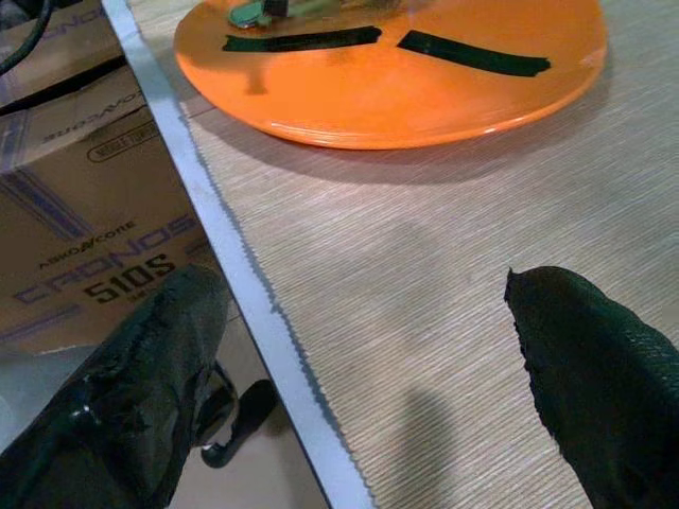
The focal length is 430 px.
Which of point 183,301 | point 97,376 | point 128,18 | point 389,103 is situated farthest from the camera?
point 128,18

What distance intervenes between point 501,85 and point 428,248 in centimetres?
9.1

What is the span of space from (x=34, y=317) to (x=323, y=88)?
0.716 meters

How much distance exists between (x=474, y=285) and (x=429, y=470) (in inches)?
2.56

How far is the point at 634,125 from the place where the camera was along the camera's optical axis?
18.9cm

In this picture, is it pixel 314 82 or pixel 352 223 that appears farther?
pixel 314 82

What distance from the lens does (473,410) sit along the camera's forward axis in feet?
0.445

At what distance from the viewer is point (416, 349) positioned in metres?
0.149

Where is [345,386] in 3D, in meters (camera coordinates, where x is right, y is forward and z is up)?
(0.002, 0.145, -0.046)

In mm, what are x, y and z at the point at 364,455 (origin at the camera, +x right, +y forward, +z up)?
(8, 134, -64)

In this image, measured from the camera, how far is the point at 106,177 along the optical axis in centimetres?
54.8

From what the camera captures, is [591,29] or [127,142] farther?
[127,142]

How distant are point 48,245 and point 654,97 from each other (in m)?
0.681

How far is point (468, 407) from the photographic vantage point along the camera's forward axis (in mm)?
136

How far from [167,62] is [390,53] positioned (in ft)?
0.452

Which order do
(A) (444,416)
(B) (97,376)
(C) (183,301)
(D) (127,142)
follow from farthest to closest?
(D) (127,142) → (A) (444,416) → (C) (183,301) → (B) (97,376)

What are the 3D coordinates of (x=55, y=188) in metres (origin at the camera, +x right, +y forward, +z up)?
(-0.354, 0.534, 0.078)

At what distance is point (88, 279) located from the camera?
67.3cm

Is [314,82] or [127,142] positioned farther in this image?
[127,142]

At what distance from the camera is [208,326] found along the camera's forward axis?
0.089m

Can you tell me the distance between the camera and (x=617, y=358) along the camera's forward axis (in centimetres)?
6.4

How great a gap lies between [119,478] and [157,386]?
1.3 centimetres

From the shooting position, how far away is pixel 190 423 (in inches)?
3.05
